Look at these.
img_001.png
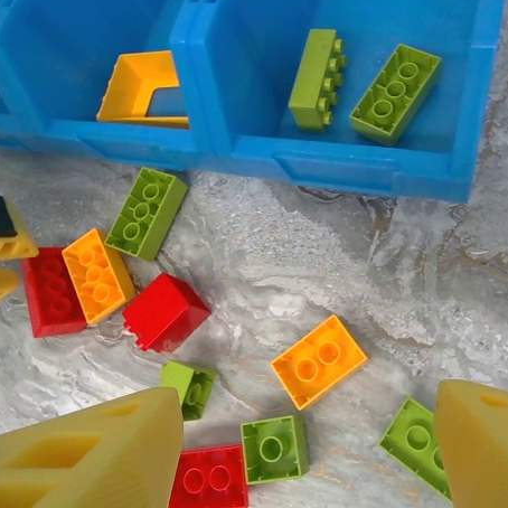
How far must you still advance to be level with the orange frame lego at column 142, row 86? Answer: Approx. 31.7 centimeters.
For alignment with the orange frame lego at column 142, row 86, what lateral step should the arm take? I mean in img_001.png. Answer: 13.4 centimeters left.
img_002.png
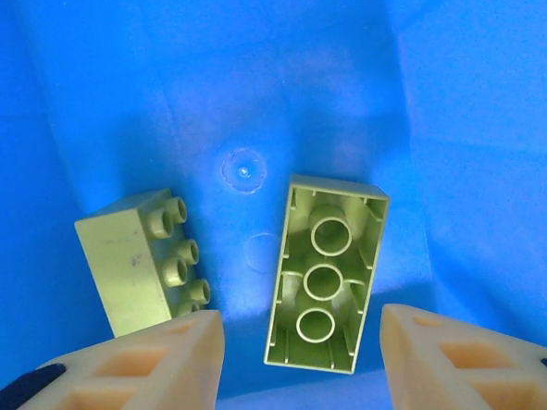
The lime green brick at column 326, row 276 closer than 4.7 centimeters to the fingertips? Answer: Yes.
